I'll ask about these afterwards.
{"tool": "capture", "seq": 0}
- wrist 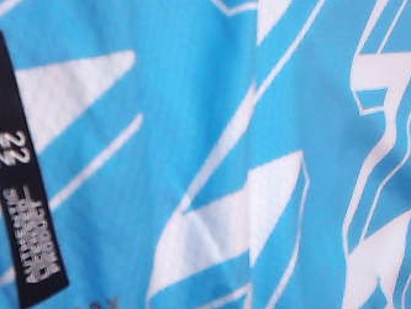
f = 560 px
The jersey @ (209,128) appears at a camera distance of one hundred twenty-seven millimetres.
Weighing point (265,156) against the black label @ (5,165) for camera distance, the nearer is the black label @ (5,165).
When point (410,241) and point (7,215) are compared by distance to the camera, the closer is point (7,215).
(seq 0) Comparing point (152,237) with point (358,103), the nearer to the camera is point (152,237).
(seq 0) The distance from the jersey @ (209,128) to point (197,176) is twelve millimetres.
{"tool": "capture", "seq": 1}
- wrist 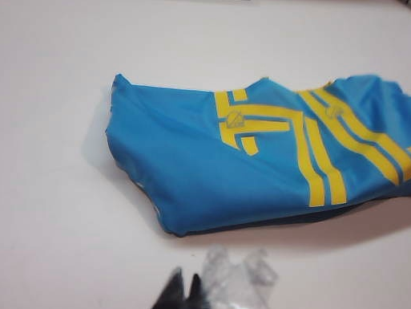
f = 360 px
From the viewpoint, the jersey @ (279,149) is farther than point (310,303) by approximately seventy-eight millimetres.
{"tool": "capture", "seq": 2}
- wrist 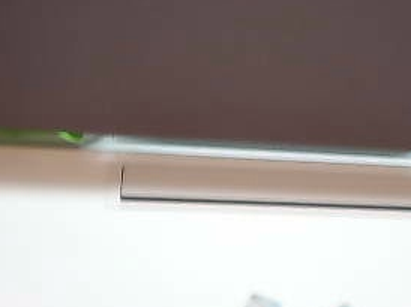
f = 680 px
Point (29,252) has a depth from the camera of five hundred sixty-one millimetres.
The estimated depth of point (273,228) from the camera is six hundred thirty-one millimetres.
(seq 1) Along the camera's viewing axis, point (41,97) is three hundred ninety-four millimetres out.
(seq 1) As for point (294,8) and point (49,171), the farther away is point (294,8).
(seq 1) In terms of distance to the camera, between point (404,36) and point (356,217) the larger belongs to point (404,36).
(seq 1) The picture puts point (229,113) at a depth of four hundred twenty-one millimetres.
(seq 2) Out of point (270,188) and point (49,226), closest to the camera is point (49,226).
